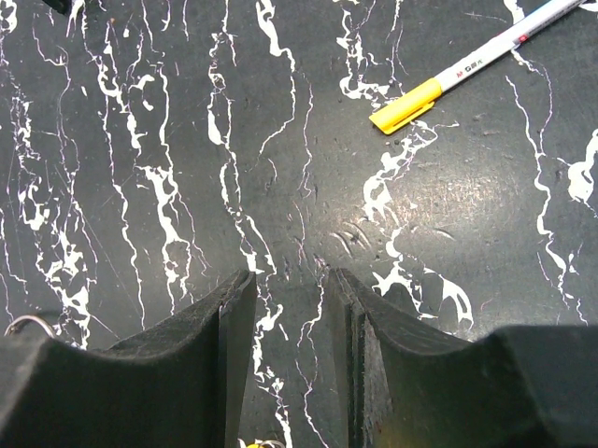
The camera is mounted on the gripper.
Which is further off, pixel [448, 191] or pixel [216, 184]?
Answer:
pixel [216, 184]
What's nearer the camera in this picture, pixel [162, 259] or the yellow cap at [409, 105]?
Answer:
the yellow cap at [409, 105]
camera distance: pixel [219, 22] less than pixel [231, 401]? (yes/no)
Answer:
no
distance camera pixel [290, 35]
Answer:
24.9 cm
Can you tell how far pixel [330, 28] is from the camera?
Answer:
24.0 cm
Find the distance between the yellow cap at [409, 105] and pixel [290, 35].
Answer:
10.0 cm
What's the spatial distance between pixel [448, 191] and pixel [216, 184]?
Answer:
15.3 cm
